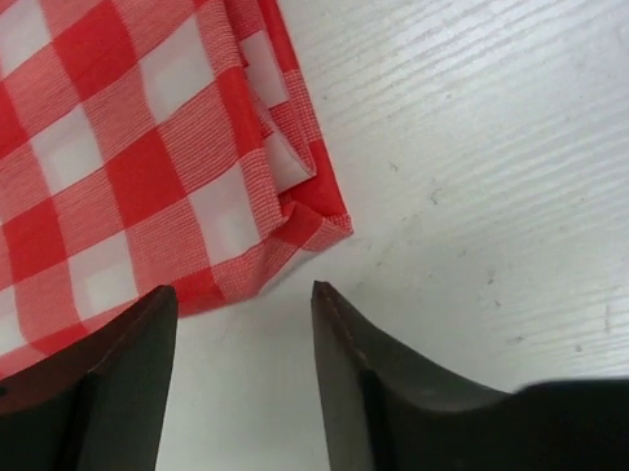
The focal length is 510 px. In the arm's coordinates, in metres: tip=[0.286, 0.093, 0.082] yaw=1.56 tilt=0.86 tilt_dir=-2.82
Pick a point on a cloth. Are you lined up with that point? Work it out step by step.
Cloth: pixel (82, 128)
Where the gripper would land if lowered vertically: (286, 273)
Gap right in the image ≈ -0.087 m
Gap up in the image ≈ 0.056 m
Image right, in the arm's axes = (cos(yaw), sin(yaw)) = (cos(1.56), sin(1.56)) = (0.011, 1.000)
Image up, in the arm's axes = (-sin(yaw), cos(yaw)) = (-1.000, 0.011)
Move = gap right × image right + gap up × image up = -0.087 × (0.011, 1.000) + 0.056 × (-1.000, 0.011) = (-0.057, -0.086) m
Goal = tip + move = (0.286, 0.093) + (-0.057, -0.086) = (0.229, 0.007) m
Distance to move = √((-0.057)² + (-0.086)²) = 0.103 m
Lined up (within 0.02 m)? 0.103 ≥ 0.02, so no
